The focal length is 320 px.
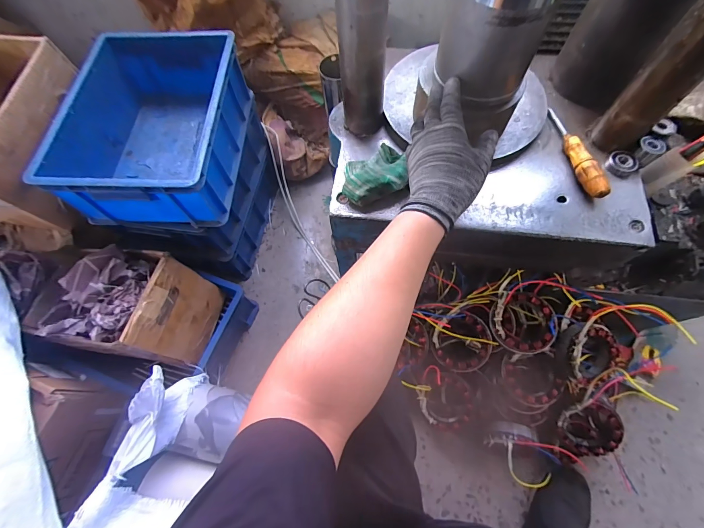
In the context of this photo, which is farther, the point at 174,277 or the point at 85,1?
the point at 85,1

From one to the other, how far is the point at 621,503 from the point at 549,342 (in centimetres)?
44.6

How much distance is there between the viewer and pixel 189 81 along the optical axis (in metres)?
0.79

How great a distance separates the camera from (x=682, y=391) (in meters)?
0.78

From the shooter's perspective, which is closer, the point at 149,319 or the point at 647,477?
the point at 149,319

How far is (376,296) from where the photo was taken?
0.32 metres

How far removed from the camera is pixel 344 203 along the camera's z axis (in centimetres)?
49.6

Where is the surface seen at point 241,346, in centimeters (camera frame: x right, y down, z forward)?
(-29.7, 22.2, 86.3)

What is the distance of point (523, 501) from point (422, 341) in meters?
0.43

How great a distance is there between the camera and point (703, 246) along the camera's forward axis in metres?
0.53

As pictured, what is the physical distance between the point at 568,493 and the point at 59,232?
1.23m

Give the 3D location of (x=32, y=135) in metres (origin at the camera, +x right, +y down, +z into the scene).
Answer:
(-0.605, -0.243, 0.608)

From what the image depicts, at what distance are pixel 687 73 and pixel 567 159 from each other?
148 millimetres

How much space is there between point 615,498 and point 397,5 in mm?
1335

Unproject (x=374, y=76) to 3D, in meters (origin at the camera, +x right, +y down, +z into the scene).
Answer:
(0.032, -0.269, 0.460)

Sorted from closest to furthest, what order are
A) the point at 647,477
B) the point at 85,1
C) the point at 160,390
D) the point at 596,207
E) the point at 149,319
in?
the point at 596,207 < the point at 160,390 < the point at 149,319 < the point at 647,477 < the point at 85,1

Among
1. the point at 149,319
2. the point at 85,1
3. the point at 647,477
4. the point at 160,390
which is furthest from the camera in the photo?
the point at 85,1

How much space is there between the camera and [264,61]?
898 millimetres

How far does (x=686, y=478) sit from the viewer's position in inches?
28.04

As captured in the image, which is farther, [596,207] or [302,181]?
[302,181]

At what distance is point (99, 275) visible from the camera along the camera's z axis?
0.66m

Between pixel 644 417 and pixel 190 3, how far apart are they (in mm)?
1467

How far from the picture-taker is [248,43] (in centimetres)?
88.6
